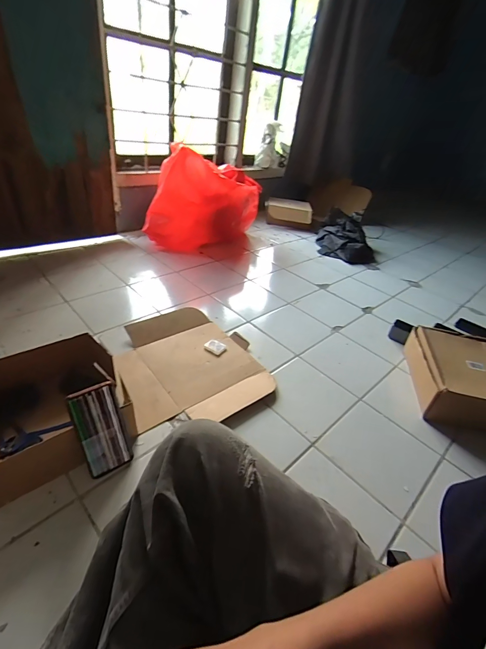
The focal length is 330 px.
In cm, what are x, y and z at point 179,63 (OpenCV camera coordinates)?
(-26.7, -109.1, 136.5)

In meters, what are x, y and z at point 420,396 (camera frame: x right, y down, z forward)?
(0.452, 0.183, 0.829)

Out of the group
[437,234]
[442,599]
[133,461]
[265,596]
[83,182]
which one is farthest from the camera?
[437,234]

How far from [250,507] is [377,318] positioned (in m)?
0.92

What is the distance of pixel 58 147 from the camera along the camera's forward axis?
46.23 inches

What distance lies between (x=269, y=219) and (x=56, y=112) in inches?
43.24

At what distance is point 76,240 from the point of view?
1.36 metres

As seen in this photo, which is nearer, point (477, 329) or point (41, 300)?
point (41, 300)

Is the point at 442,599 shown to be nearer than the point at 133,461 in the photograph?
Yes

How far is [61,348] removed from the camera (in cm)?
72.7

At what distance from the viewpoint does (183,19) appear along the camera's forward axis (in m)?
1.45

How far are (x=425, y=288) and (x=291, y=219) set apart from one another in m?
0.82

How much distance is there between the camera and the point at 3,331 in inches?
35.02

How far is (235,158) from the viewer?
71.47 inches

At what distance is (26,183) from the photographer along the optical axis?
3.881 feet

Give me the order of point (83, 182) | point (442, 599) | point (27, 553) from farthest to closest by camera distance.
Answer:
point (83, 182) > point (27, 553) > point (442, 599)

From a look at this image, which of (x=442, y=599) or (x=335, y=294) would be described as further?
(x=335, y=294)

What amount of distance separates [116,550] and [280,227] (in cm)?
169.1

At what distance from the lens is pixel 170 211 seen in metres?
1.39

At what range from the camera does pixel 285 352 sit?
93.1cm

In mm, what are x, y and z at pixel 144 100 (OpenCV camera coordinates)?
(-438, -994, 1448)

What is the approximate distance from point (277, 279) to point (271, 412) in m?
0.68

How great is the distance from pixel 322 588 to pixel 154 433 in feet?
1.39
